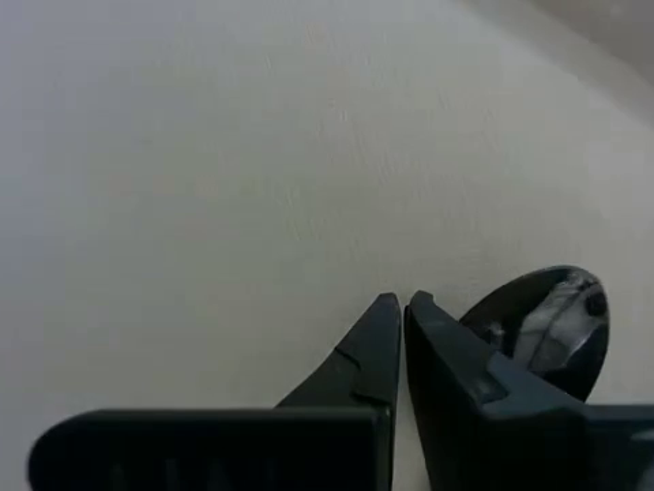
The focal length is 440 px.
Q1. Say the depth of pixel (202,127). (Unit: inches)
A1. 4.1 in

Q2. Could you estimate how far pixel (149,212) is from the camera, in inches?
A2. 4.1 in

Q3. In this picture, how far from the camera is pixel (55,424), in inches?
A3. 4.0 in

